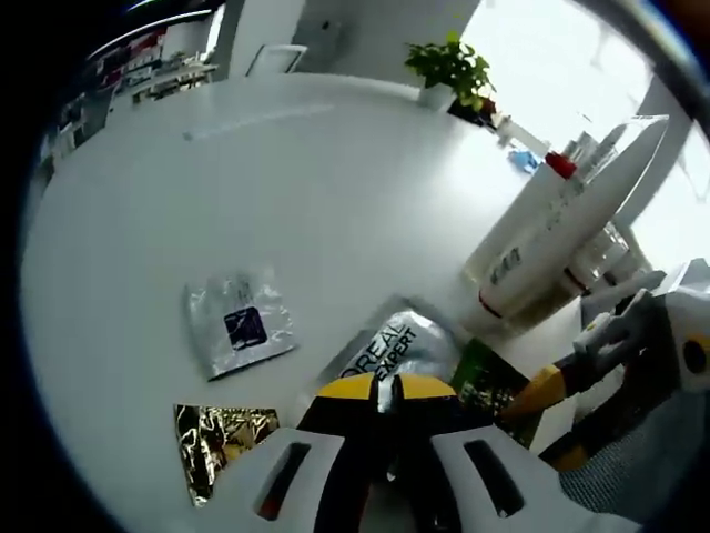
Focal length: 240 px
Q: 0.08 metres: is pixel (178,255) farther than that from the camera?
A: yes
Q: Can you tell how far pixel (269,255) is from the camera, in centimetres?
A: 15.1
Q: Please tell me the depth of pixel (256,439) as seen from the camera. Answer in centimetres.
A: 8.4
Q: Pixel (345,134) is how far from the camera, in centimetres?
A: 31.5
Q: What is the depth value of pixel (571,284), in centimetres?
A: 10.8
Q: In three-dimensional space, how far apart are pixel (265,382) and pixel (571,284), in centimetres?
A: 18.5
